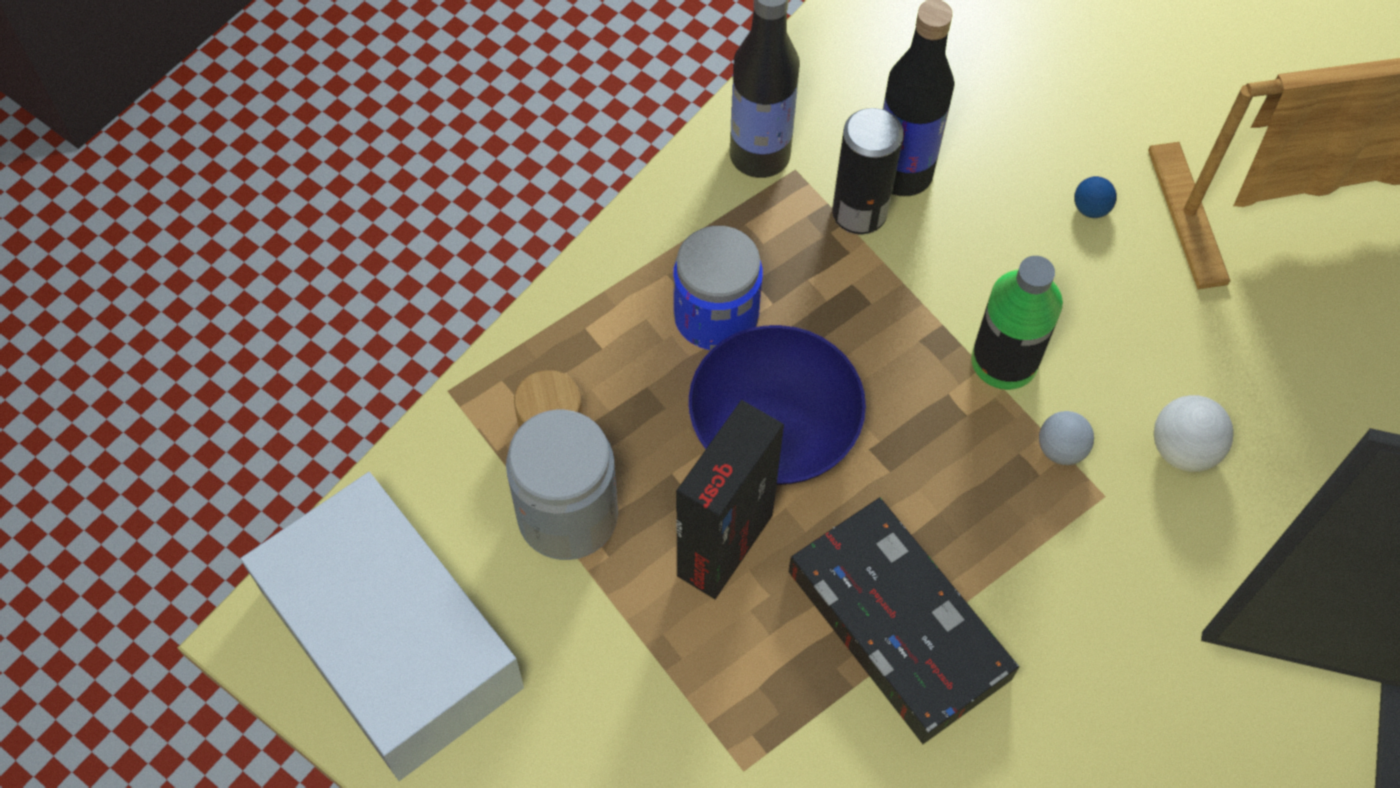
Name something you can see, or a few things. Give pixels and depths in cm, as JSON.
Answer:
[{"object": "ball", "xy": [1066, 438], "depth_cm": 144.0}]

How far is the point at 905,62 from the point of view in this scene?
1468 millimetres

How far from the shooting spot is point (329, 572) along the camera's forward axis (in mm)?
1342

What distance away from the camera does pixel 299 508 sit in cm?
218.5

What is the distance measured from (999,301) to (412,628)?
55.6 centimetres

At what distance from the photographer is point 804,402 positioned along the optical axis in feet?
4.917

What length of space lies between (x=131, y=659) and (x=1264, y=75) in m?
1.487

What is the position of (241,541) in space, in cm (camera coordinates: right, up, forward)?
(-59.1, -19.0, 216.3)

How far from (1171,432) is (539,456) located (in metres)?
0.540

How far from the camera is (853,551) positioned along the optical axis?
4.587 feet

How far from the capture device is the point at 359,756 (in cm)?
135.2

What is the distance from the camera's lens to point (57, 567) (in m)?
2.144

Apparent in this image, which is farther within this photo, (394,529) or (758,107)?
(758,107)

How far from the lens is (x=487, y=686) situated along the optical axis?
4.313 ft

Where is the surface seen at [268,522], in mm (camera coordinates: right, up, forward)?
(-560, -167, 2176)

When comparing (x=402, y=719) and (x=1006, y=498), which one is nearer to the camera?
(x=402, y=719)

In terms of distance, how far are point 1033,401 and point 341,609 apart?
0.632 meters

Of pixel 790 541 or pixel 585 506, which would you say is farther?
pixel 790 541
